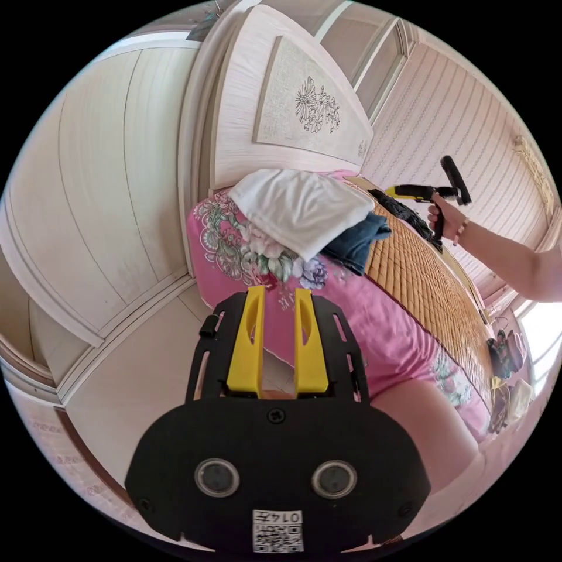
Which is closer to the camera if you compare the surface at <278, 373> and the white long sleeve @ <299, 205>?
A) the white long sleeve @ <299, 205>
B) the surface at <278, 373>
Answer:
A) the white long sleeve @ <299, 205>
Depth estimate for the dark blue garment @ <358, 242>, please.
A) 55.0 cm
B) 31.5 cm
C) 18.0 cm
Answer:
B) 31.5 cm
Could you work out the distance between the pink floral sheet @ <389, 333> and the dark blue garment @ <358, 242>?
A) 10.2 cm
B) 39.3 cm
C) 77.1 cm
D) 20.0 cm
Answer:
D) 20.0 cm
How far does the pink floral sheet @ <389, 333> lie from the point of view of this shot?
A) 10.8 cm
B) 28.7 cm
C) 17.6 cm
Answer:
B) 28.7 cm
For the surface at <194, 175> and the surface at <333, 366>, whose distance to the camera is larger?
A) the surface at <333, 366>
B) the surface at <194, 175>
Answer:
B) the surface at <194, 175>
I'd like the distance from the camera to the surface at <411, 230>.
A) 172.5 cm
B) 87.0 cm
Answer:
B) 87.0 cm
Which of these two is further from the camera: the surface at <324, 381>, the surface at <332, 217>?
A) the surface at <332, 217>
B) the surface at <324, 381>
Answer:
A) the surface at <332, 217>
